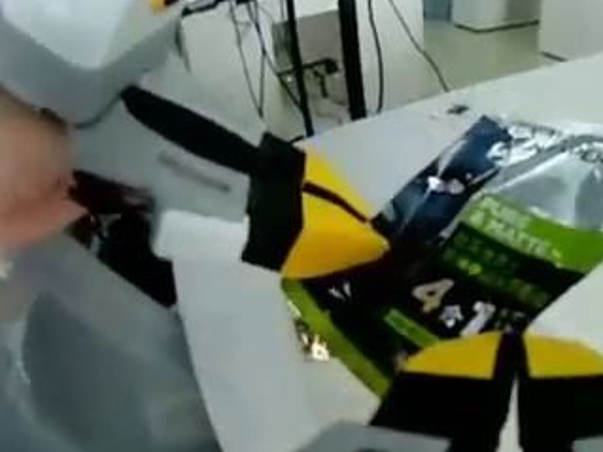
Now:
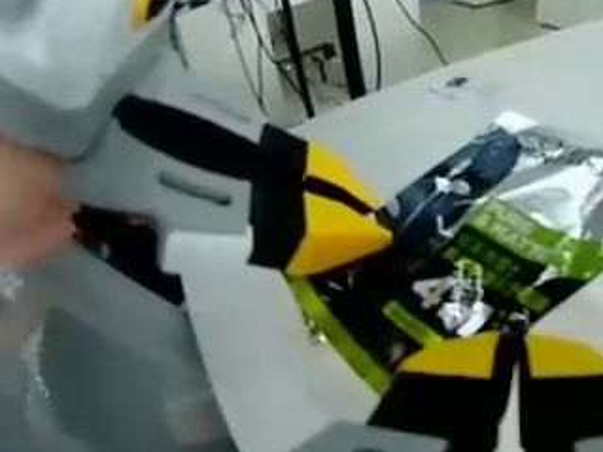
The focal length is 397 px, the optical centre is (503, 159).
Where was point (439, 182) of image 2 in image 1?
moved
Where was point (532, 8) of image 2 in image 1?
[534, 36]
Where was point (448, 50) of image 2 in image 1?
[450, 75]
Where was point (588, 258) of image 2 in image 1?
moved
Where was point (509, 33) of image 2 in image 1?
[511, 61]
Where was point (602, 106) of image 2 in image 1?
hidden
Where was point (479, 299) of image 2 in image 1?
moved
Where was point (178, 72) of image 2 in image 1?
moved
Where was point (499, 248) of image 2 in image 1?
moved
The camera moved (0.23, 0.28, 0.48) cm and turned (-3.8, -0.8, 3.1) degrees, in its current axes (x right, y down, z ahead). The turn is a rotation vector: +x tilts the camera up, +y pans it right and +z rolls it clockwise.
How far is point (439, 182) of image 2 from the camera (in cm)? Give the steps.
Match in image 1: it moved, so can't triangulate
Estimated depth ~ 18.6 cm
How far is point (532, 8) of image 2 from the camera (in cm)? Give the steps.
Match in image 1: (534, 36)
Lens distortion: too large to triangulate
Estimated depth ~ 354.9 cm
